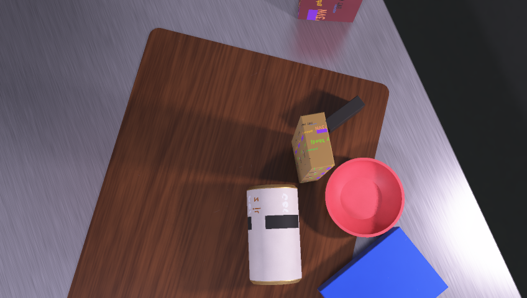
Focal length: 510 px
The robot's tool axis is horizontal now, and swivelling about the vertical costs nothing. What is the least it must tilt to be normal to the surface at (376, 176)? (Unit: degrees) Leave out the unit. 51
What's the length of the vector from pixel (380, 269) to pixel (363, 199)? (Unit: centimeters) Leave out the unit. 9.7
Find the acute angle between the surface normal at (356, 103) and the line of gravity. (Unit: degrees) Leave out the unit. 0
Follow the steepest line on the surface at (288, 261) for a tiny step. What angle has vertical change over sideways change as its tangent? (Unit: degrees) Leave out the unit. 28
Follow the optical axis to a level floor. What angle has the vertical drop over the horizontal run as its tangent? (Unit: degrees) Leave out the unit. 81
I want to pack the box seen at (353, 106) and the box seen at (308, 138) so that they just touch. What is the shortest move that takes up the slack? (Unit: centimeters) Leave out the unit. 2.1
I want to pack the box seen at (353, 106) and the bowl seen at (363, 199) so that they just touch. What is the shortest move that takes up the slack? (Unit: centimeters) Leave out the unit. 4.5
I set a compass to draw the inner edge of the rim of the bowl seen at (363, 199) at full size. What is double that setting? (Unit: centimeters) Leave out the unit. 9.8
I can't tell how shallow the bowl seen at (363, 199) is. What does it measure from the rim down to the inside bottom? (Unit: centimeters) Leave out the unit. 2.5
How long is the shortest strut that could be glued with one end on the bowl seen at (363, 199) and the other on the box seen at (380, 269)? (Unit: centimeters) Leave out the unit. 0.4
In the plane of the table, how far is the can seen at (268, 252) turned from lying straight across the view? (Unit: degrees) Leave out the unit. 88
